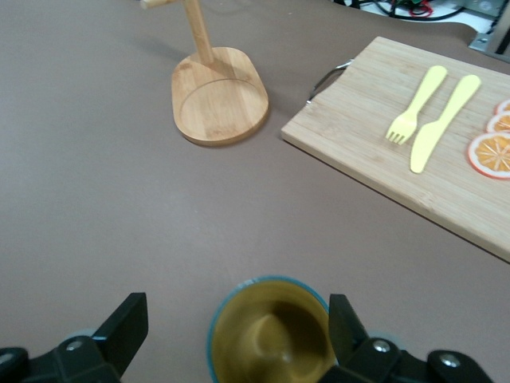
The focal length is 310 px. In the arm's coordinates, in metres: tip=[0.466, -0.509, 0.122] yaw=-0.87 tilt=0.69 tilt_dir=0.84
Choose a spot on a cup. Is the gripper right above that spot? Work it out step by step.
Cup: pixel (272, 336)
Where the gripper would land: (264, 347)
Offset right in the picture ≈ 0.006 m
Offset up in the picture ≈ 0.009 m
Picture right, in the arm's axes = (cos(yaw), sin(yaw)) = (cos(-0.87), sin(-0.87)) = (0.645, -0.764)
Picture up, in the arm's axes = (-sin(yaw), cos(yaw)) = (0.764, 0.645)
Move = offset right * picture right + offset up * picture up = 0.006 * (0.645, -0.764) + 0.009 * (0.764, 0.645) = (0.011, 0.001) m
New position = tip + move = (0.466, -0.509) + (0.011, 0.001) = (0.477, -0.508) m
Length of the move = sqrt(0.011^2 + 0.001^2) = 0.011 m
Lined up (within 0.02 m)? 0.011 < 0.02, so yes
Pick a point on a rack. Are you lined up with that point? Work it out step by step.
Rack: pixel (219, 96)
Where the gripper would land: (264, 347)
Offset right in the picture ≈ -0.055 m
Offset up in the picture ≈ 0.335 m
Picture right, in the arm's axes = (cos(yaw), sin(yaw)) = (cos(-0.87), sin(-0.87)) = (0.645, -0.764)
Picture up, in the arm's axes = (-sin(yaw), cos(yaw)) = (0.764, 0.645)
Move = offset right * picture right + offset up * picture up = -0.055 * (0.645, -0.764) + 0.335 * (0.764, 0.645) = (0.220, 0.258) m
New position = tip + move = (0.466, -0.509) + (0.220, 0.258) = (0.686, -0.251) m
Length of the move = sqrt(0.220^2 + 0.258^2) = 0.339 m
Lined up (within 0.02 m)? 0.339 >= 0.02, so no
